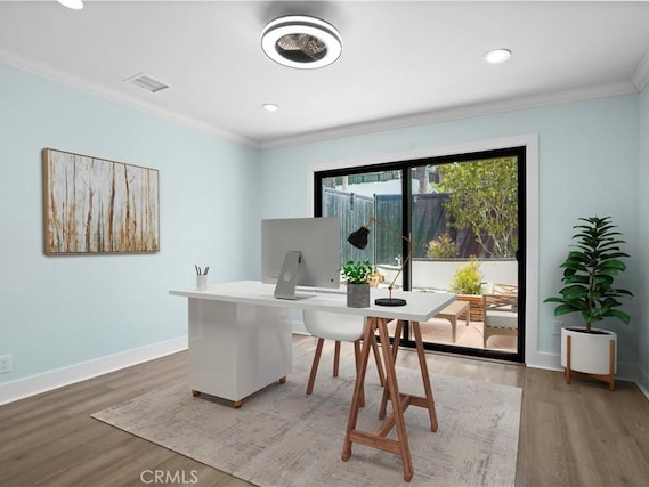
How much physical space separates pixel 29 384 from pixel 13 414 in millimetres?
326

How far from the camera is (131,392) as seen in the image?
2.79 m

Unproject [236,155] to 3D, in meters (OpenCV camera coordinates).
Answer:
(-1.08, -1.09, 4.64)

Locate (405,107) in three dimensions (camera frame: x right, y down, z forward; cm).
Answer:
(79, -132, 364)

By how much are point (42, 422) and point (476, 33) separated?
361 centimetres

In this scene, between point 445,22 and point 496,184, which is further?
point 496,184

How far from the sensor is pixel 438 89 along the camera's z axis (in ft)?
10.5

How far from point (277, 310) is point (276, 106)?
1985 millimetres

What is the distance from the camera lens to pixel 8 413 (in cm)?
245

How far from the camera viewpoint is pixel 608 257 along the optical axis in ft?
9.03

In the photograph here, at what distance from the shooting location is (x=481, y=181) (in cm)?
370

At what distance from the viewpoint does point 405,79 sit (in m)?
2.99

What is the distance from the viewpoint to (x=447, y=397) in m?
2.70

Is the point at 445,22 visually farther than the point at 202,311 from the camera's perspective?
No

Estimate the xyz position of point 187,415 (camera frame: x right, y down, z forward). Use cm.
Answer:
(-87, 110, 240)

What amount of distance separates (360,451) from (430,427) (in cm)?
49

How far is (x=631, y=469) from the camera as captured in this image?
1.84 metres

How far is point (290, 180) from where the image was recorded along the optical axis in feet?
15.6

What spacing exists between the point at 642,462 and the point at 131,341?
3712mm

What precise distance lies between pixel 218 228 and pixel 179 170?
795 millimetres

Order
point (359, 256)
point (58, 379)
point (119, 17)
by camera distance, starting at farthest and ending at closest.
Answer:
point (359, 256) → point (58, 379) → point (119, 17)

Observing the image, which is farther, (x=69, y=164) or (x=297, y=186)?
(x=297, y=186)

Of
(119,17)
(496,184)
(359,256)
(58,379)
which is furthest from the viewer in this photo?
(359,256)
